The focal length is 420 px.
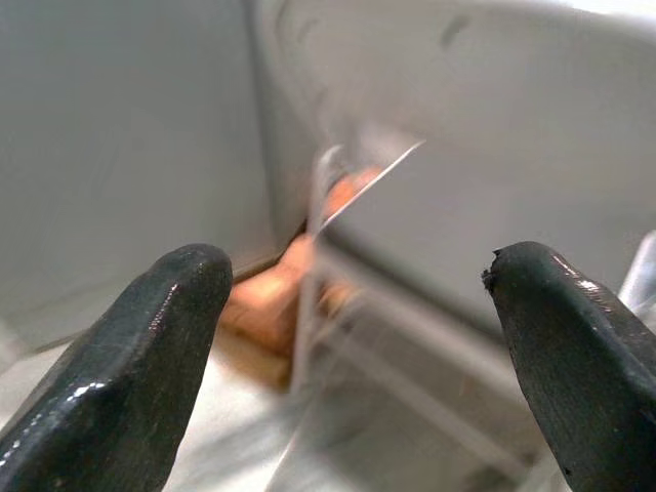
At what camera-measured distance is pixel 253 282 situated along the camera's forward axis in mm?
817

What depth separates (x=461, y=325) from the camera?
1.353 feet

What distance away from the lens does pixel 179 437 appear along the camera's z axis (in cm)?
7.5

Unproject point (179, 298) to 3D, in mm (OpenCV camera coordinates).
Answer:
(-26, 10, 73)

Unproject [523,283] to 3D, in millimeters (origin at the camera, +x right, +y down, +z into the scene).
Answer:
(41, 9, 86)

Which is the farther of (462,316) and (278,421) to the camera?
(278,421)

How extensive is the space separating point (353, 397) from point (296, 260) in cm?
29.6

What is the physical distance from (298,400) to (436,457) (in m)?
0.280

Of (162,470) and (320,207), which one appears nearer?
(162,470)

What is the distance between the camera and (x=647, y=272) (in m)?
0.428

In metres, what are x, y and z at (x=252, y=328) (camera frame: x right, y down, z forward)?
(-0.146, 0.170, 0.803)

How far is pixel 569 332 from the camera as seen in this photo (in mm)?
71

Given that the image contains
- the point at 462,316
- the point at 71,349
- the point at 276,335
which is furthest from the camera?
the point at 276,335

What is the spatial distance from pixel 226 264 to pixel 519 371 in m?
0.070

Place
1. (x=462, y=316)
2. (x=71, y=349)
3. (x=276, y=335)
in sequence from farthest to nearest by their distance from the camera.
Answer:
(x=276, y=335) > (x=462, y=316) > (x=71, y=349)

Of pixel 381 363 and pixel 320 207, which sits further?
pixel 381 363

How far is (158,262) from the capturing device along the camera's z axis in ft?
0.267

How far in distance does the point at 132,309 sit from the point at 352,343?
0.862m

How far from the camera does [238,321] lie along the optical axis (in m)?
0.826

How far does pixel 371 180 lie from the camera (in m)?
0.591

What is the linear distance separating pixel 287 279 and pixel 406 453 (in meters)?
0.399

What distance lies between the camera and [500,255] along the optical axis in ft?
0.320
